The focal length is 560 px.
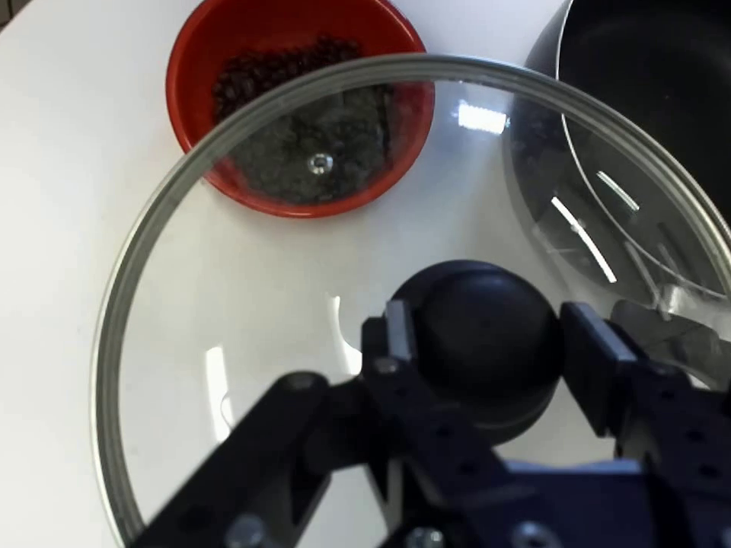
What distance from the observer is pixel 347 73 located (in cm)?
22.5

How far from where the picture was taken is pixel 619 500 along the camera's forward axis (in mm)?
90

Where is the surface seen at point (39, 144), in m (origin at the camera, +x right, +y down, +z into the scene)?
(-0.218, -0.087, 0.382)

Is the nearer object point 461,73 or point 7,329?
point 461,73

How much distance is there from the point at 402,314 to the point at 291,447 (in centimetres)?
6.3

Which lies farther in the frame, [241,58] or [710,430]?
[241,58]

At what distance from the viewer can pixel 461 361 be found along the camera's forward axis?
6.00 inches

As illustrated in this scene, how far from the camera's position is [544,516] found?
0.077 meters

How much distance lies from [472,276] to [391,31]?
0.814 ft

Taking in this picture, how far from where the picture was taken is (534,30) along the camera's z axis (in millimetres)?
420

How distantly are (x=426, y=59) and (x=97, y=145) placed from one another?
0.260 meters

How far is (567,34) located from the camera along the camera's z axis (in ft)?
1.326

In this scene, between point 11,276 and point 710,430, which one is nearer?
point 710,430

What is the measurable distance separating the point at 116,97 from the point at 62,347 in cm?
17.3

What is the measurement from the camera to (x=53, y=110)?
1.264 ft

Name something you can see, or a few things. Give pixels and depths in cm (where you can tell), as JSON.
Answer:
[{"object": "lid", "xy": [260, 305]}, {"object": "red bowl", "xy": [187, 91], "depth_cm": 34.5}]

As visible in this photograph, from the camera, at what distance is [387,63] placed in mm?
226

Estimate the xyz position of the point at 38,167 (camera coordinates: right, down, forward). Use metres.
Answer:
(-0.218, -0.071, 0.380)
